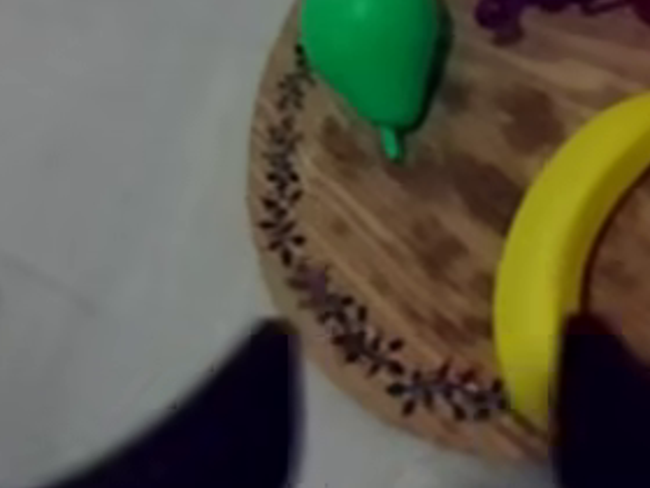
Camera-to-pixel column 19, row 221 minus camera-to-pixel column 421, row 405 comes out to 0.186 meters.
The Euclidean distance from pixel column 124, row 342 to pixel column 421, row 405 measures 0.186 meters.
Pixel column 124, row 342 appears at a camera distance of 0.476 meters.
